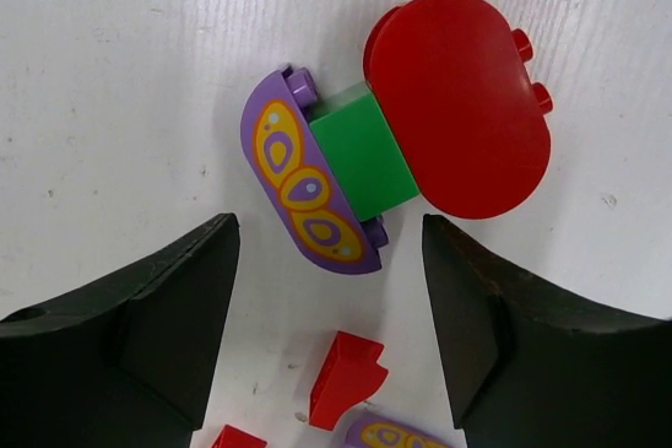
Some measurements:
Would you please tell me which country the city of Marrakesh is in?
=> Morocco
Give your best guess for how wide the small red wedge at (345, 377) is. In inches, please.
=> 0.8 inches.
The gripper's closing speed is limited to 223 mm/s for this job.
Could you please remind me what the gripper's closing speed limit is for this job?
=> The gripper's closing speed limit is 223 mm/s.
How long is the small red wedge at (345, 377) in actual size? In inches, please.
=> 1.4 inches.
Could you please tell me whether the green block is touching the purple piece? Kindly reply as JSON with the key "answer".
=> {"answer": "yes"}
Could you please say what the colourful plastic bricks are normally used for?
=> Building toy models
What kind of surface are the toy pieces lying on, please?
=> A white, marked flat surface
